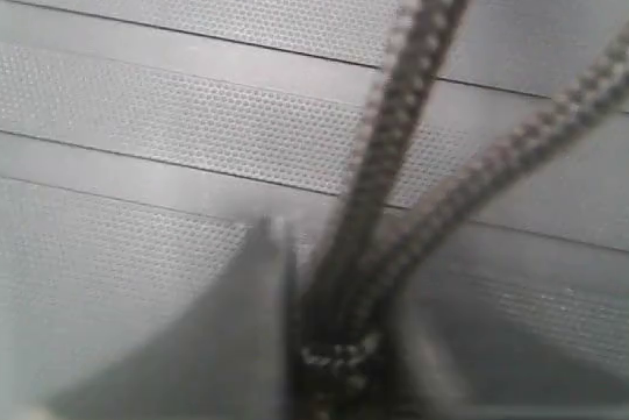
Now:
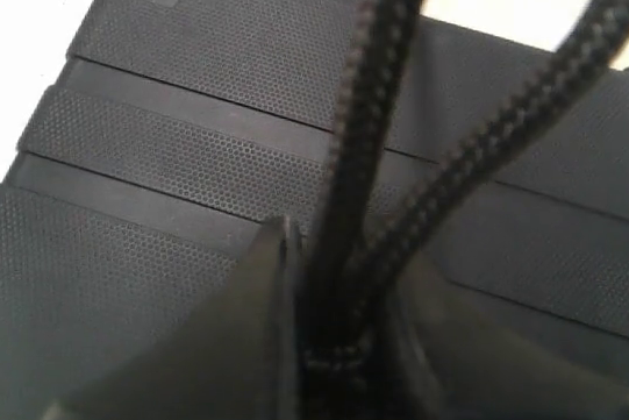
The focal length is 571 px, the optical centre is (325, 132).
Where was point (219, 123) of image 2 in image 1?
[180, 62]
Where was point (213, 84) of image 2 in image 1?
[166, 13]
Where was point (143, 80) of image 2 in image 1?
[81, 19]
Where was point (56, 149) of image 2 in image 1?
out of view
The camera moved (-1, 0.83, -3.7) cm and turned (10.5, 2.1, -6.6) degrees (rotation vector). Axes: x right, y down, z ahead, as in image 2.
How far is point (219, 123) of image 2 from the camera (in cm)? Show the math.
In image 1: (180, 62)
Lens distortion: small
With the camera's turn undone = (180, 62) rotated by (-10.5, -2.1, 6.6) degrees = (162, 149)
Shift in x = 162 - 219 = -57 px
Pixels from centre = 162 - 325 = -163 px
Depth = (focal length × move right - pixels from centre × move ahead) / shift = (571 × (-1) - (-163) × (-3.7)) / (-57) = (-571 - 603.1) / (-57) = -1174.1 / (-57) = 20.6 cm
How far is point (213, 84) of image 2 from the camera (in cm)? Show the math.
In image 1: (166, 13)
Lens distortion: small
With the camera's turn undone = (166, 13) rotated by (-10.5, -2.1, 6.6) degrees = (156, 100)
Shift in x = 156 - 213 = -57 px
Pixels from centre = 156 - 325 = -169 px
Depth = (focal length × move right - pixels from centre × move ahead) / shift = (571 × (-1) - (-169) × (-3.7)) / (-57) = (-571 - 625.3) / (-57) = -1196.3 / (-57) = 21.0 cm
